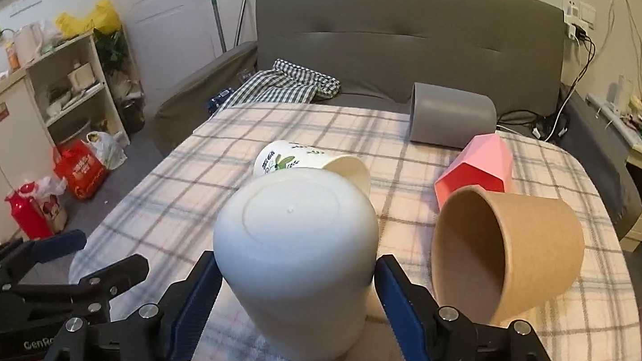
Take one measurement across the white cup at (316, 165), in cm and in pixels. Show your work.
True span ≈ 9.5 cm
Opposite edges: (258, 155), (370, 176)
Span in the image = sqrt((370 - 258)^2 + (176 - 155)^2) = 114 px
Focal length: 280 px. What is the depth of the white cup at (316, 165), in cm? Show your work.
Depth = focal length * true span / span in the image = 280 * 9.5 / 114 = 23.3 cm
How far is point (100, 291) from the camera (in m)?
0.108
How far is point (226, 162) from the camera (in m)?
0.315
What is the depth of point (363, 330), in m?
0.154
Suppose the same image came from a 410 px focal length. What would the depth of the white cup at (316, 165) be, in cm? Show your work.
Depth = focal length * true span / span in the image = 410 * 9.5 / 114 = 34.2 cm
